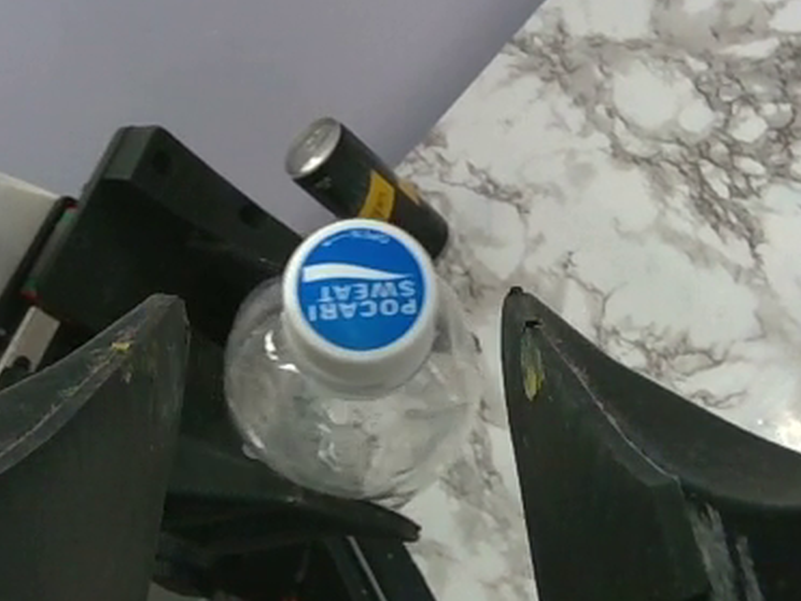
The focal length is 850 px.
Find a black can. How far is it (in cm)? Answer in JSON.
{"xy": [330, 162], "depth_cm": 61.1}
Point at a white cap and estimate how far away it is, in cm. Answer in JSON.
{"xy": [358, 281], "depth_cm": 18.8}
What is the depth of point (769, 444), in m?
0.083
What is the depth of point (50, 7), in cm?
66.5
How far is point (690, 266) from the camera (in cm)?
53.1
